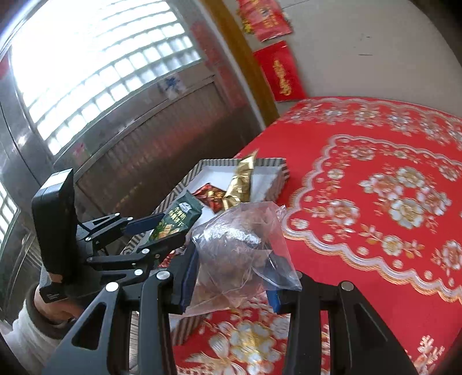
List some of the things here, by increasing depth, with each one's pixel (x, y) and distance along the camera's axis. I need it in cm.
- gold foil wrapper: [238, 191], 27.7 cm
- red candy wrapper: [212, 196], 32.2 cm
- red envelope: [276, 61], 55.1 cm

